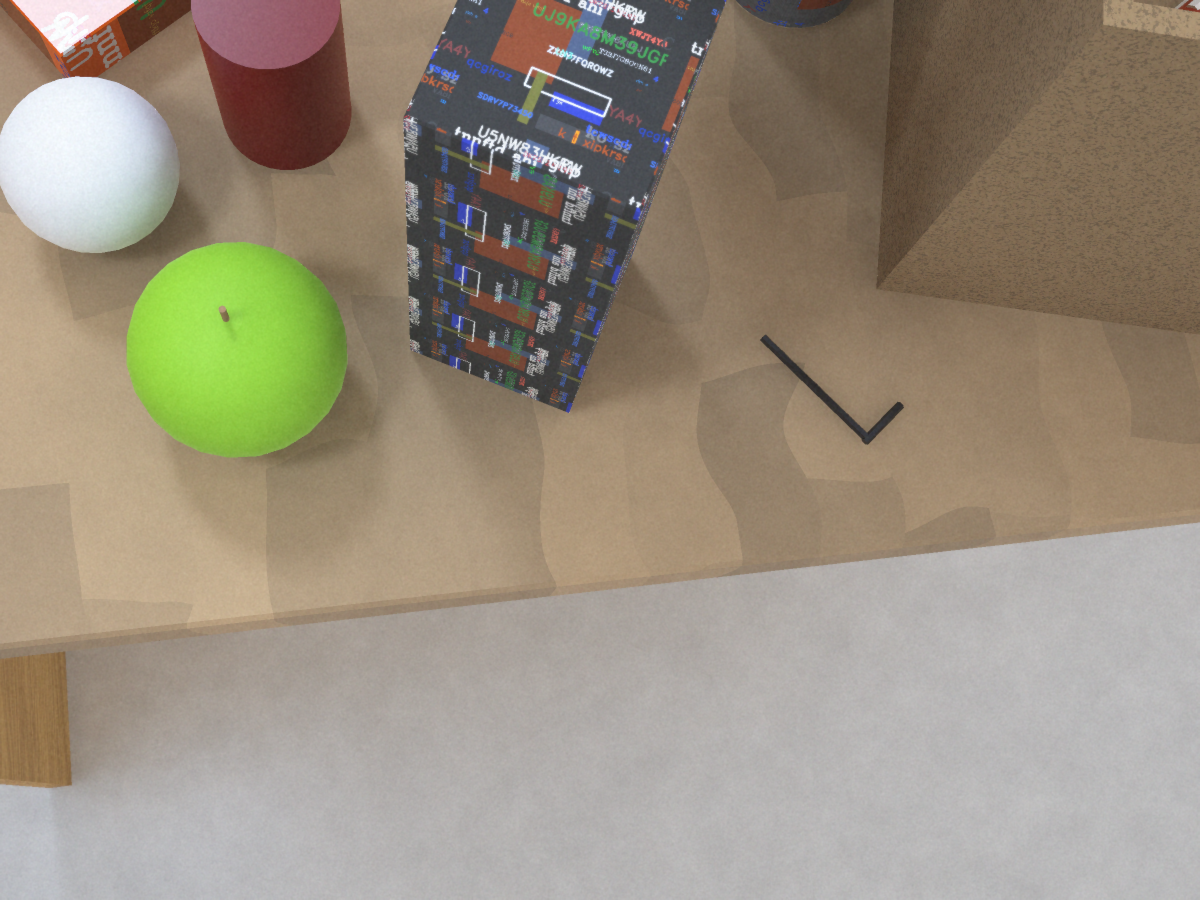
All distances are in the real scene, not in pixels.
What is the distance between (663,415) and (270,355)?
0.548ft

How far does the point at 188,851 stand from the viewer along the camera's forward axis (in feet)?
4.598

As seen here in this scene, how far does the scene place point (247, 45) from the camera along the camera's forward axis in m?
0.536

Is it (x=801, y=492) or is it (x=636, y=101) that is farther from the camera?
(x=801, y=492)

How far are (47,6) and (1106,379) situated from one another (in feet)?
1.517

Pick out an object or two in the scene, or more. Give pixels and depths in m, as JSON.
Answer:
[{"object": "box", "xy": [539, 176], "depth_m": 0.407}, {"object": "cylinder", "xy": [278, 76], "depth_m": 0.541}]

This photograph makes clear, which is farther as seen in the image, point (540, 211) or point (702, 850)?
point (702, 850)

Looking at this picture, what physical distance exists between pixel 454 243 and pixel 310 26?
0.404 feet

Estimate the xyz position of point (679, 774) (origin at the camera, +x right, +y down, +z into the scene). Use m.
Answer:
(0.079, 0.321, 1.471)

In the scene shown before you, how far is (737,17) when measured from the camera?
0.659 m

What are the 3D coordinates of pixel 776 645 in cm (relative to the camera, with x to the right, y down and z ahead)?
(17.9, 19.9, 151.3)

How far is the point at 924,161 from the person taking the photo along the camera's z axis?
0.587m

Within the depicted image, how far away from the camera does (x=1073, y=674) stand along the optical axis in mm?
1541

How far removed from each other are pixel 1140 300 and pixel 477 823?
984 mm

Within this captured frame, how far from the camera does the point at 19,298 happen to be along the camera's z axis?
0.592 metres

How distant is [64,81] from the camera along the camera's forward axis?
556mm

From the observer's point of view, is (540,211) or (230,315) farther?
(230,315)

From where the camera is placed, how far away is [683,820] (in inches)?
57.50
